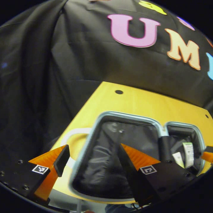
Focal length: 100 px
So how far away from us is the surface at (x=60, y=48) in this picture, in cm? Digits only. 49.3
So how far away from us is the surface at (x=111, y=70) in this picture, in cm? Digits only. 60.2
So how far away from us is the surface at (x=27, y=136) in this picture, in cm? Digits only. 45.8
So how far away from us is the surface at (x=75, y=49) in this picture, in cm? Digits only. 51.7
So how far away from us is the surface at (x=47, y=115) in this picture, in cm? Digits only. 64.7
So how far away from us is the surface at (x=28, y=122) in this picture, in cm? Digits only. 46.6
